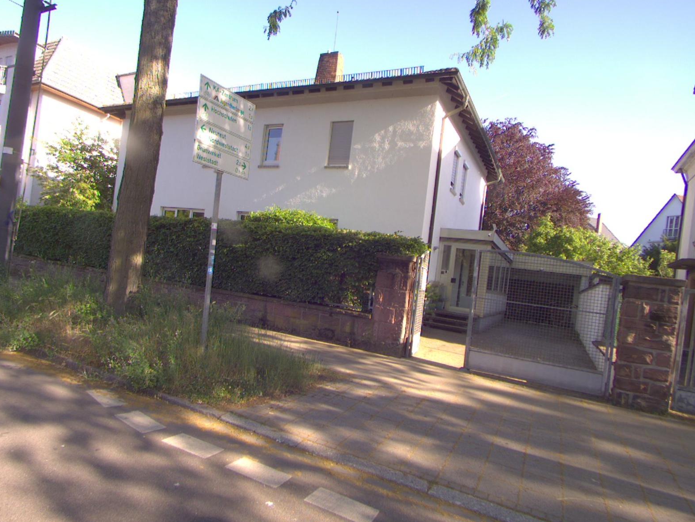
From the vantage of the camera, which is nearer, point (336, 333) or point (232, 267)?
point (336, 333)

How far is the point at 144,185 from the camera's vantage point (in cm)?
629

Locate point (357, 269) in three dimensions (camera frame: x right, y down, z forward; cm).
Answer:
(18, 16, 827)

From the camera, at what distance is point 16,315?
233 inches

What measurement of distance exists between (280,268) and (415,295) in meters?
2.83

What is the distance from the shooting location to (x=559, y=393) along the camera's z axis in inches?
269

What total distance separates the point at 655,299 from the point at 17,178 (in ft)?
36.8

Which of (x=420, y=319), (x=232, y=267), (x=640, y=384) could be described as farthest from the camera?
(x=232, y=267)

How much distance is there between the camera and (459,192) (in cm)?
1692

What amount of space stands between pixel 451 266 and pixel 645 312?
8394mm

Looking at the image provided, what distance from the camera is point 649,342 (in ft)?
20.9

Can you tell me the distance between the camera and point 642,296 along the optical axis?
6.45 meters

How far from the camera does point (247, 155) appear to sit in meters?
5.94

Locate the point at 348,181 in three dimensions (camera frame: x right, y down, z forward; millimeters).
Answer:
(29, -2437, 14130)

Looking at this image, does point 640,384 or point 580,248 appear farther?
point 580,248

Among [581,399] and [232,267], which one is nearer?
[581,399]

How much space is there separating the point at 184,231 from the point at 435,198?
7489mm

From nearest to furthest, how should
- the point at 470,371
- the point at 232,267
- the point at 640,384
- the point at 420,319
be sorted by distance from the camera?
the point at 640,384
the point at 470,371
the point at 420,319
the point at 232,267

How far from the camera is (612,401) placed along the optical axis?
6662mm

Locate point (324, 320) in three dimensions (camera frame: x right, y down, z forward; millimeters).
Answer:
(-450, 1113, 8516)

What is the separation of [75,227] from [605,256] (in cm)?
2619

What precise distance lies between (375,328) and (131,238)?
4.36m

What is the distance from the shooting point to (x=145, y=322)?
6.27 metres
